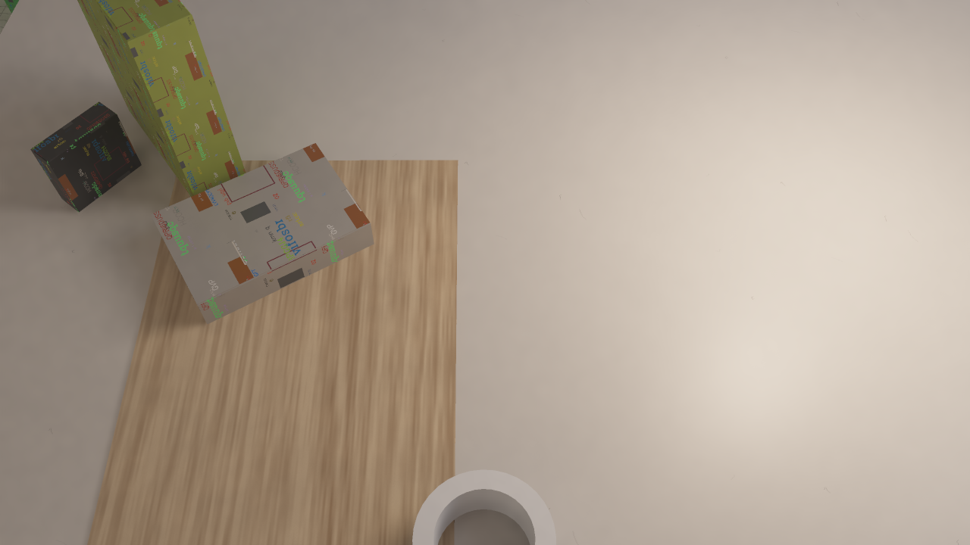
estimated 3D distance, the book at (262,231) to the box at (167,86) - 15.4 centimeters
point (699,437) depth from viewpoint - 74.8 centimeters
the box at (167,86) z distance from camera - 75.2 centimeters
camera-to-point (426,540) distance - 64.7 centimeters
